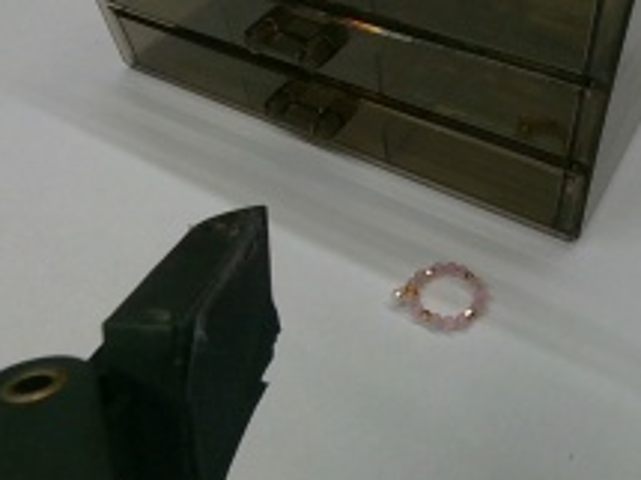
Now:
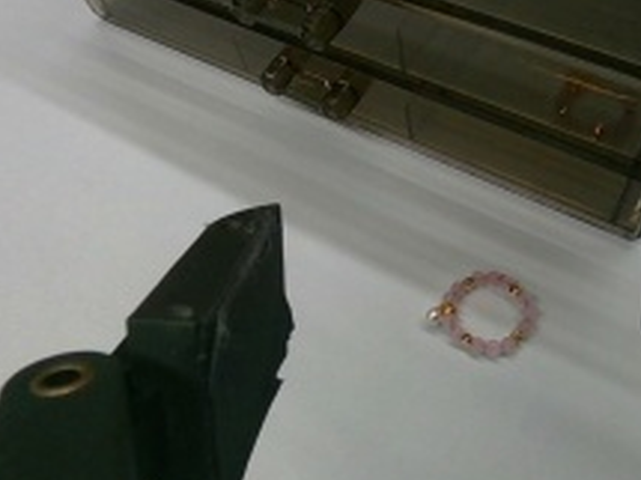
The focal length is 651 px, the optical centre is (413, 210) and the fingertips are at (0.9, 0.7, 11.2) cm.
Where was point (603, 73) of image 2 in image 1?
[535, 78]
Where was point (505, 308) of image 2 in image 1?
[460, 292]
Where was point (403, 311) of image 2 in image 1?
[371, 293]
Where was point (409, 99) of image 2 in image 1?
[386, 125]
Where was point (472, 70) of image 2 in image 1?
[435, 89]
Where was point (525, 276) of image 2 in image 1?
[479, 268]
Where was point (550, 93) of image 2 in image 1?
[497, 104]
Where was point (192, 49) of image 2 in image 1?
[206, 90]
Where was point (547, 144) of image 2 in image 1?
[496, 151]
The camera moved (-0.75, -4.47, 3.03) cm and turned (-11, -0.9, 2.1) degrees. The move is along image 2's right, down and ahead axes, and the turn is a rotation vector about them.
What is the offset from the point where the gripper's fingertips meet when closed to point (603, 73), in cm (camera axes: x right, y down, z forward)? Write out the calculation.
In image 1: (535, 78)
Lens distortion: small
With the camera's turn undone = (535, 78) rotated by (11, 0.9, -2.1) degrees = (546, -65)
Shift in y = -65 - 73 = -138 px
Pixels from centre = -65 - 210 = -275 px
Depth = (focal length × move down - pixels from centre × move ahead) / shift = (651 × (-4.47) - (-275) × 3.03) / (-138) = (-2909.97 - (-833.25)) / (-138) = -2076.72 / (-138) = 15.0 cm
Right of the camera = (x - centre x) × depth / focal length = (603 - 413) × 15.0 / 651 = 4.4 cm
Down from the camera = (y - centre y) × depth / focal length = (73 - 210) × 15.0 / 651 = -3.2 cm
From the fingertips = (right, down, depth) - fingertips = (4.4, -3.2, 15.0) - (0.9, 0.7, 11.2) = (3.5, -3.9, 3.8) cm
Between the fingers? no
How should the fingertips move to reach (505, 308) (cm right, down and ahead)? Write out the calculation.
In image 1: (460, 292)
Lens distortion: small
With the camera's turn undone = (460, 292) rotated by (11, 0.9, -2.1) degrees = (471, 165)
Shift in y = 165 - 308 = -143 px
Pixels from centre = 165 - 210 = -45 px
Depth = (focal length × move down - pixels from centre × move ahead) / shift = (651 × (-4.47) - (-45) × 3.03) / (-143) = (-2909.97 - (-136.35)) / (-143) = -2773.62 / (-143) = 19.4 cm
Right of the camera = (x - centre x) × depth / focal length = (505 - 413) × 19.4 / 651 = 2.7 cm
Down from the camera = (y - centre y) × depth / focal length = (308 - 210) × 19.4 / 651 = 2.9 cm
From the fingertips = (right, down, depth) - fingertips = (2.7, 2.9, 19.4) - (0.9, 0.7, 11.2) = (1.8, 2.2, 8.2) cm
Between the fingers? no
